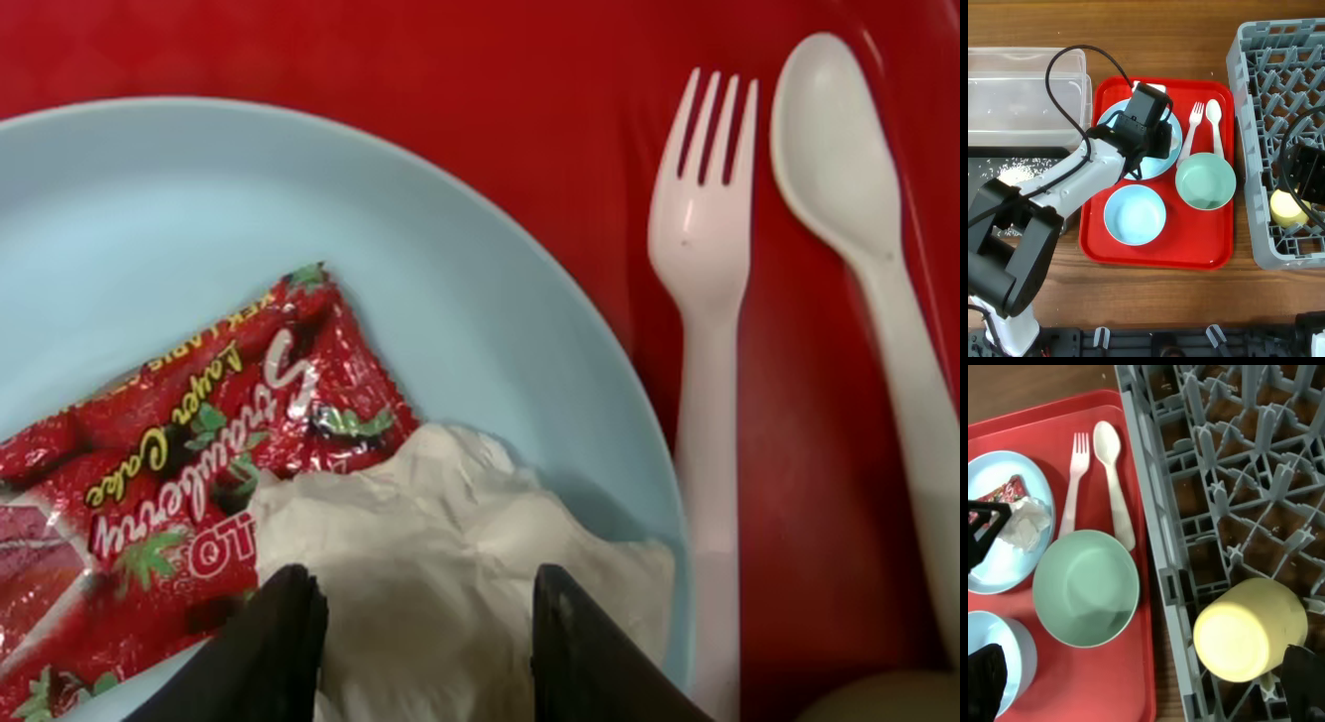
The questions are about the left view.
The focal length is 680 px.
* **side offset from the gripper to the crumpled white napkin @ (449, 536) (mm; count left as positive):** -4
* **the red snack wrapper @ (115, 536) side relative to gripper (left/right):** left
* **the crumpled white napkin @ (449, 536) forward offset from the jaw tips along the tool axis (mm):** 19
